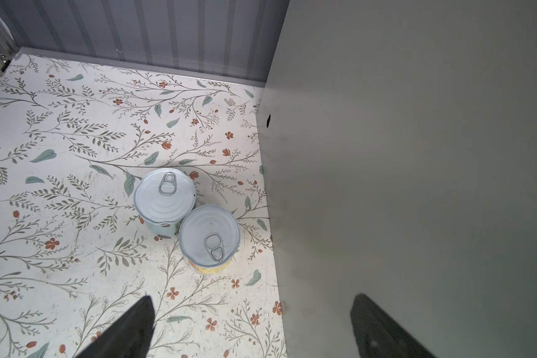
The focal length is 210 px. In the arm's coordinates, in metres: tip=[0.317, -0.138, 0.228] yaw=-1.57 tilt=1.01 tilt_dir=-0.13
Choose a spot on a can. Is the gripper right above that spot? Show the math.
Can: at (210, 231)
Spot straight below the gripper: (217, 316)
Error right in the image ~ -0.020 m
Error up in the image ~ 0.085 m
Image right, in the arm's axes = (cos(yaw), sin(yaw)) = (cos(-1.57), sin(-1.57)) = (0.001, -1.000)
Image up, in the arm's axes = (-sin(yaw), cos(yaw)) = (1.000, 0.001)
Move = error right * image right + error up * image up = -0.020 * (0.001, -1.000) + 0.085 * (1.000, 0.001) = (0.085, 0.020) m
Goal = tip + move = (0.317, -0.138) + (0.085, 0.020) = (0.402, -0.118) m
Length of the move = sqrt(0.085**2 + 0.020**2) = 0.087 m
Lined up (within 0.02 m)? 0.087 >= 0.02, so no
